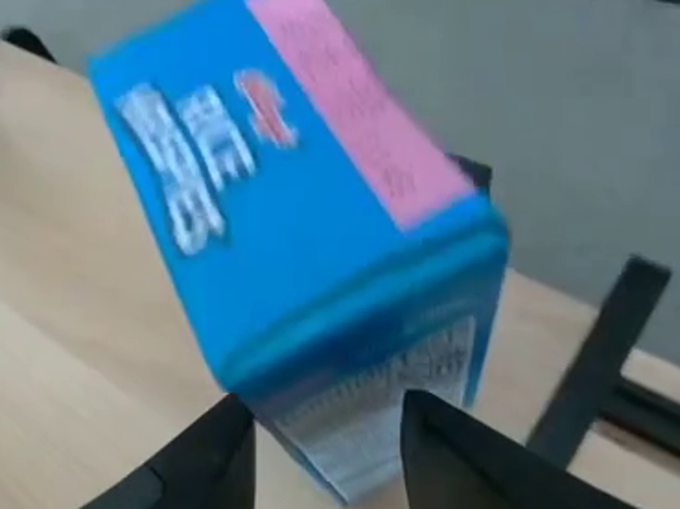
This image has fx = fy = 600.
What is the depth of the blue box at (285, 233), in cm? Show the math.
True size ≈ 4.1 cm
Endpoints: (188, 314), (416, 126)
Size in pixels = √((416 - 188)² + (314 - 126)²) = 296 px
Distance = focal length · true size / size in pixels = 600 · 4.1 / 296 = 8.3 cm
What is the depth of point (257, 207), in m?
0.08
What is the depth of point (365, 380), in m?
0.10
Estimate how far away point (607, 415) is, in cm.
30.0
